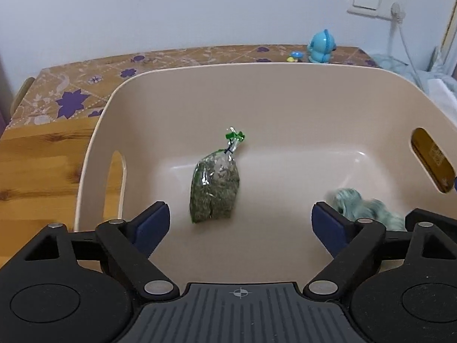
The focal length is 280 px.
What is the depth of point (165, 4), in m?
0.470
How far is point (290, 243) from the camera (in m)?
0.248
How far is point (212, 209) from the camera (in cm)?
24.8
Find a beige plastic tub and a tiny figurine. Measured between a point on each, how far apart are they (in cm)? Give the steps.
Beige plastic tub: at (321, 128), depth ~ 31.5 cm
Tiny figurine: at (321, 45), depth ~ 48.7 cm
Gap across the image ~ 17.3 cm
Depth gap = 48.7 - 31.5 = 17.2 cm
Distance = sqrt(gap across the image**2 + depth gap**2) = sqrt(17.3**2 + 17.2**2) = 24.4 cm
